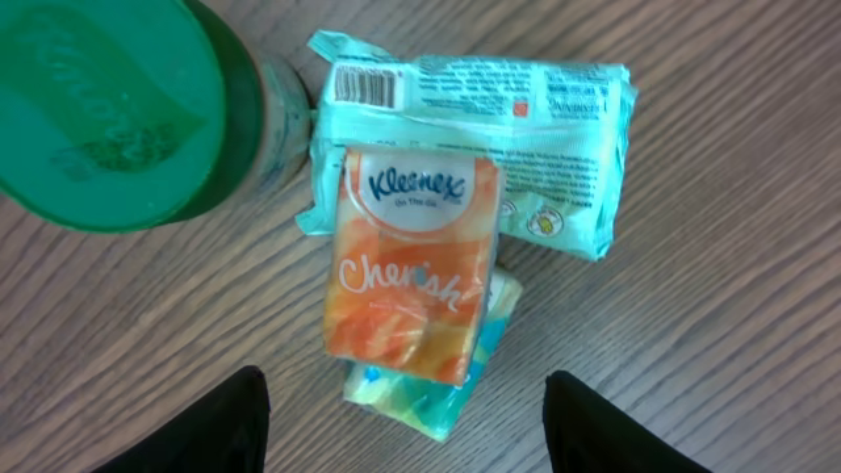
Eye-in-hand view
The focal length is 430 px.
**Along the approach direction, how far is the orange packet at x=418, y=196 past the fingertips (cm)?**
Roughly 5.6 centimetres ahead of the tips.

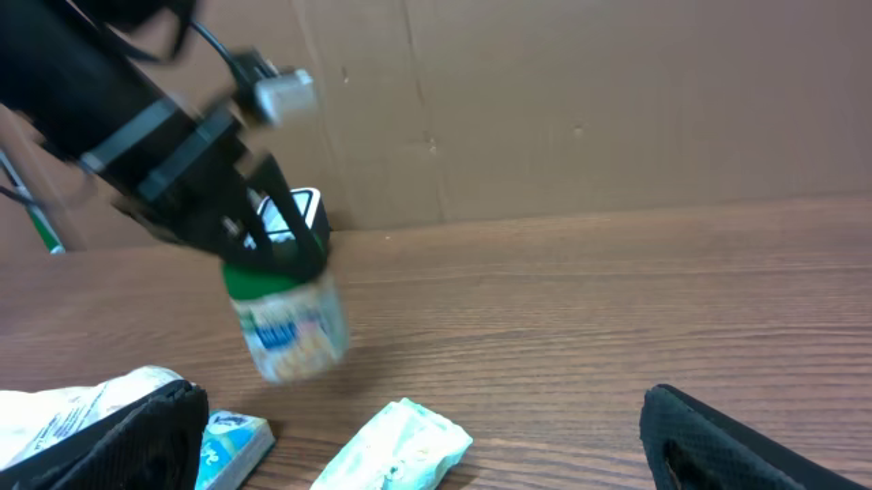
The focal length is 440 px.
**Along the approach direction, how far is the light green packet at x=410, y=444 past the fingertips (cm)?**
Roughly 12.2 centimetres ahead of the tips.

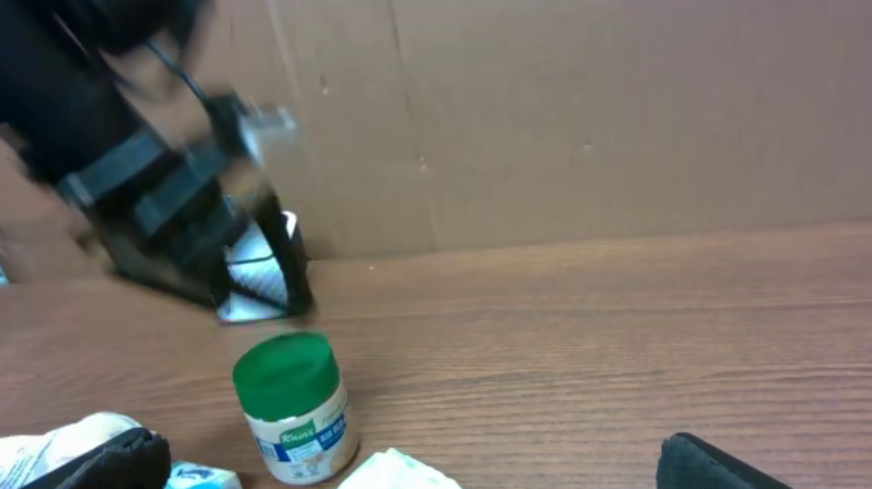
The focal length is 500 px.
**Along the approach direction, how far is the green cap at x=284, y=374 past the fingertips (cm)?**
Roughly 18.4 centimetres ahead of the tips.

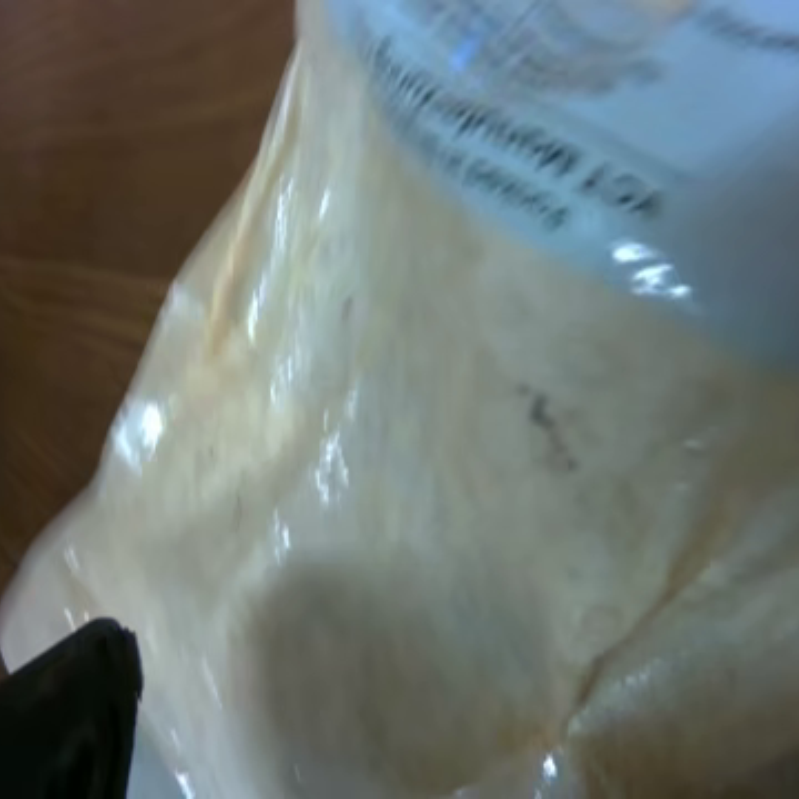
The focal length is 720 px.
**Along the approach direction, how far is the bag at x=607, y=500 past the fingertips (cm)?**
Roughly 2.0 centimetres ahead of the tips.

